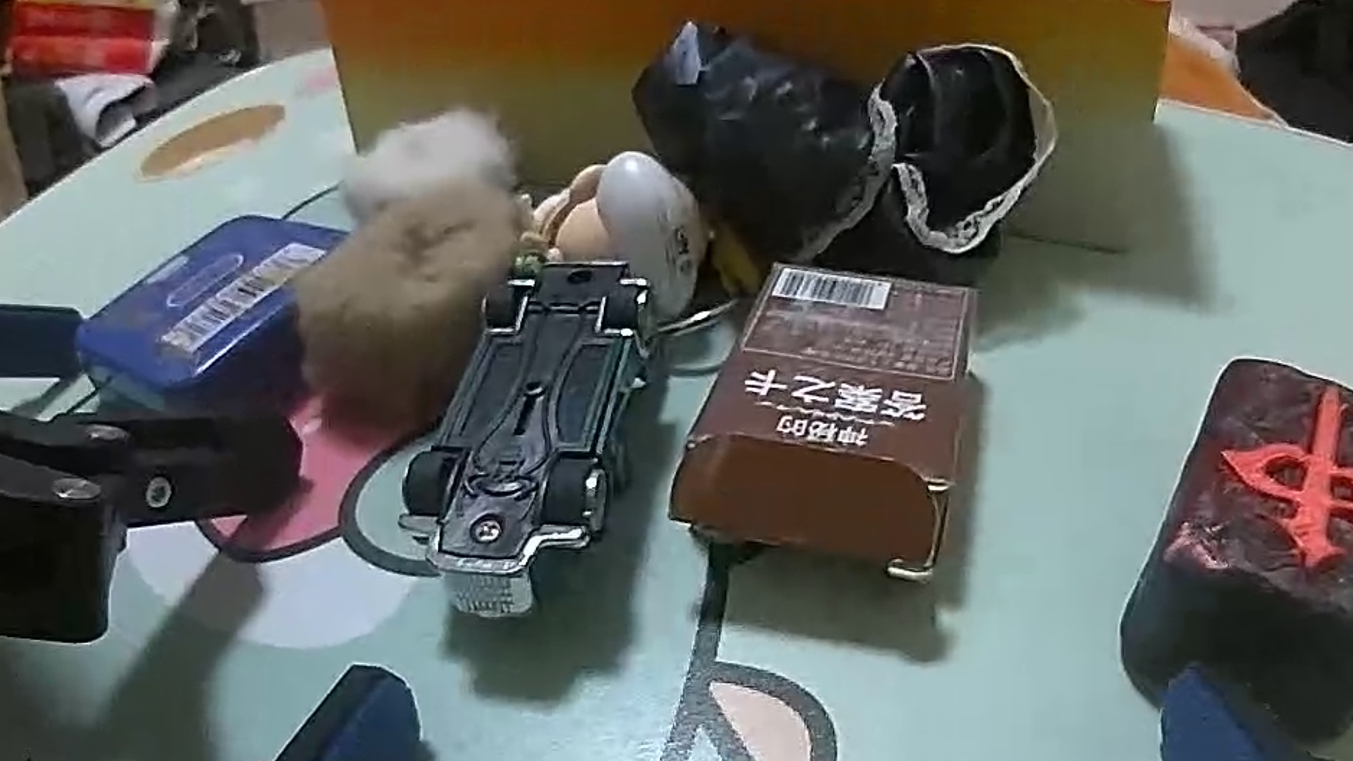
For the brown card box near x=827, y=441 to get to the fluffy white pompom toy, it must be dragged across the image to the left.
Shifting the orange box near x=539, y=12 onto where the fluffy white pompom toy near x=450, y=149 is means going, along the camera's axes, 0.8 in to the left, 1.6 in down and 0.2 in back.
The brown card box near x=827, y=441, as compared with the dark toy car, is found further to the right in the image.
the orange box near x=539, y=12 is the destination; in depth from the camera, the brown card box near x=827, y=441 goes farther
With the dark toy car as reference, camera depth of the orange box near x=539, y=12: farther.
The way the fluffy white pompom toy must go, vertically in the frame, to land at the brown card box near x=827, y=441 is down.
